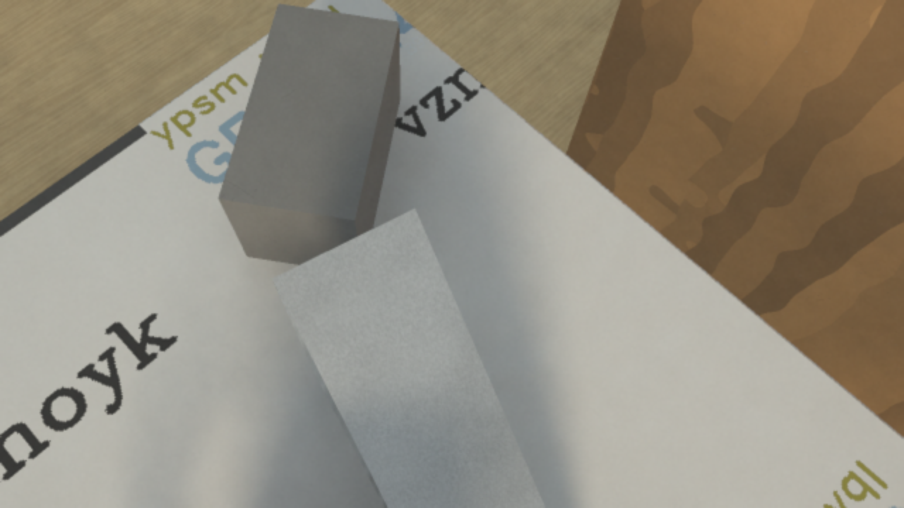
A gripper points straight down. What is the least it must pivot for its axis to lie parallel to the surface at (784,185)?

0°.

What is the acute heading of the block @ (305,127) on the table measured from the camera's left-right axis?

82°.

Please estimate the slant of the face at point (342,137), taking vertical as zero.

90°.

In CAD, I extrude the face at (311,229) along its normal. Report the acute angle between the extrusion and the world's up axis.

90°.

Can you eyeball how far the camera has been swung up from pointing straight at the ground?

24°.

